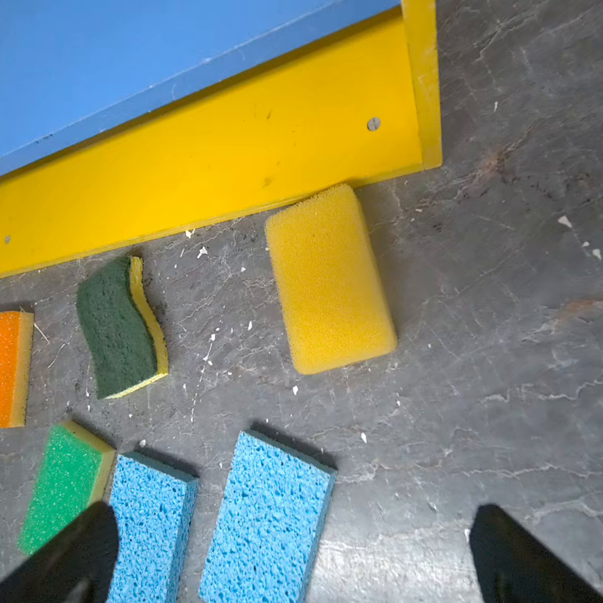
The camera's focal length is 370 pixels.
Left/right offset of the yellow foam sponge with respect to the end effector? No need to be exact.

Right by 18 millimetres

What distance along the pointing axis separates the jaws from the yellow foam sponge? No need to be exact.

About 175 millimetres

